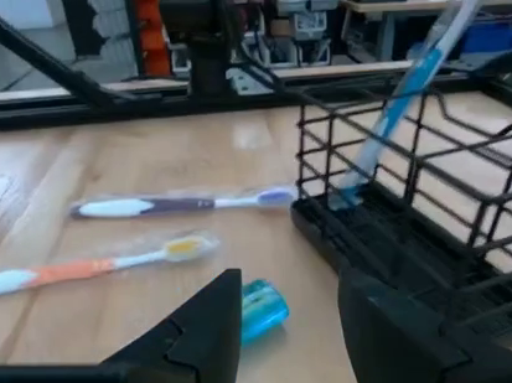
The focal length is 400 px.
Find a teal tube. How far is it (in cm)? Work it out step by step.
Pixel: (262, 305)
Endpoints: (264, 333), (266, 280)
Size in the image = √((266 − 264)² + (333 − 280)²) = 53 px
Actual size ≈ 2.9 cm
Distance = focal length × actual size / size in the image = 400 × 2.9 / 53 = 21.9 cm
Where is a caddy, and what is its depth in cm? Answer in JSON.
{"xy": [434, 202], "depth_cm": 31.4}
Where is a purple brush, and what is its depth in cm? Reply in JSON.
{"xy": [181, 203], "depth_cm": 33.2}
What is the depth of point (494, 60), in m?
0.53
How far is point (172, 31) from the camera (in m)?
0.48
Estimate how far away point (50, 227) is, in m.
0.32
